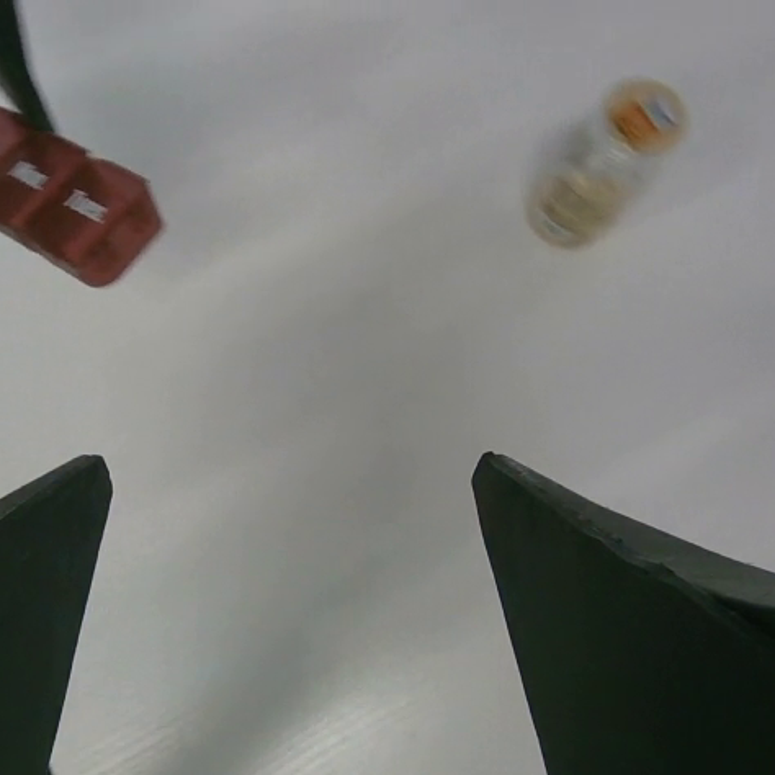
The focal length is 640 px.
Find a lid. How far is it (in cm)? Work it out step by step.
Position in the image: (645, 113)
Opposite edges: (607, 116), (687, 116)
Size in pixels = 687 − 607 = 80 px
Physical size ≈ 3.6 cm
Distance from the camera = focal length × physical size ÷ size in pixels = 640 × 3.6 ÷ 80 = 28.8 cm
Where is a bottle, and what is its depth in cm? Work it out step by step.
Position in the image: (579, 197)
Opposite edges: (546, 239), (667, 86)
Size in pixels = √((667 − 546)² + (239 − 86)²) = 195 px
Physical size ≈ 9.7 cm
Distance from the camera = focal length × physical size ÷ size in pixels = 640 × 9.7 ÷ 195 = 31.8 cm
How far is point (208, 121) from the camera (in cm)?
40.1
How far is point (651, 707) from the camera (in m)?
0.078
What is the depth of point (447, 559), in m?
0.343
